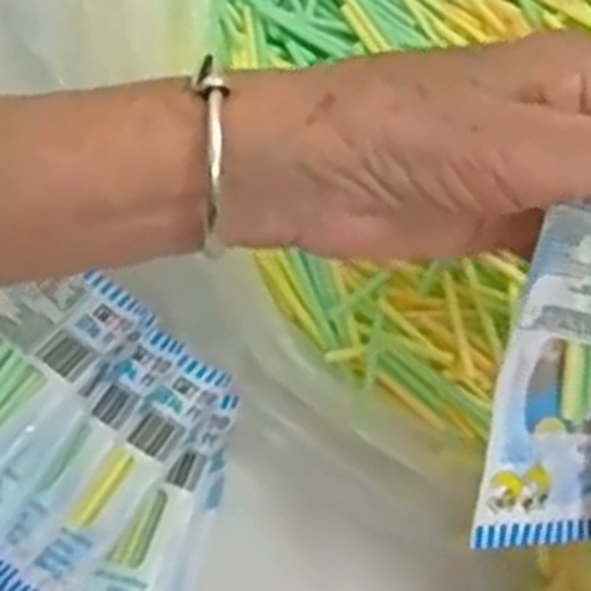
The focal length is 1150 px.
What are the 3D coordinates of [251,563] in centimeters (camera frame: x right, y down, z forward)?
(-1.6, 9.3, 40.8)

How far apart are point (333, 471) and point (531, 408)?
0.108 meters

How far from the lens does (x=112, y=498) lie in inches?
15.72

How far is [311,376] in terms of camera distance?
1.389 feet

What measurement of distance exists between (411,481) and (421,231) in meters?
0.130

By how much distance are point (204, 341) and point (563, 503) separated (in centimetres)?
15.0

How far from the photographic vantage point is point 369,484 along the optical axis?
416mm

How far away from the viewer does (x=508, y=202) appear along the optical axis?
276 millimetres

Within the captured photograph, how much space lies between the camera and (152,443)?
16.14 inches

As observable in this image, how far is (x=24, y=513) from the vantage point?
396 millimetres

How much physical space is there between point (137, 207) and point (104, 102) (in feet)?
0.095

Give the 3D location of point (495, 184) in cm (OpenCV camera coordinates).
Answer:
(4.7, -2.6, 27.3)

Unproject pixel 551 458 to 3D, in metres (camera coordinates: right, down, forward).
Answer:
(0.072, 0.046, 0.331)

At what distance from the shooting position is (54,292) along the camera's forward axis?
17.05 inches

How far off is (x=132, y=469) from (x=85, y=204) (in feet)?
0.449

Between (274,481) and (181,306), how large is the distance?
0.074m

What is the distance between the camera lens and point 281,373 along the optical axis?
42.3 cm

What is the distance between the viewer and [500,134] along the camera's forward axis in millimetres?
274
